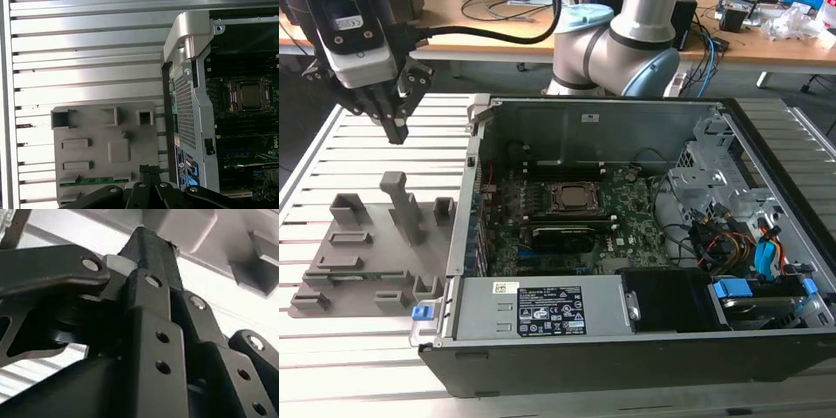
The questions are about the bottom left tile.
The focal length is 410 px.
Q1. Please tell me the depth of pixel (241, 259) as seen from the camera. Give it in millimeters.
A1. It's about 394 millimeters away.

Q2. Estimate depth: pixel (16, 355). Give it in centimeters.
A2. It's about 10.7 centimeters away.

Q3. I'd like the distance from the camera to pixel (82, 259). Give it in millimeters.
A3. 118 millimeters.

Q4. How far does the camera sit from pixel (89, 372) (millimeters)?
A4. It's about 87 millimeters away.

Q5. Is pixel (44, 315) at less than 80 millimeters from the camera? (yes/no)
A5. No.

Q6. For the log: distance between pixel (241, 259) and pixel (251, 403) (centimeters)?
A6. 32.0 centimeters

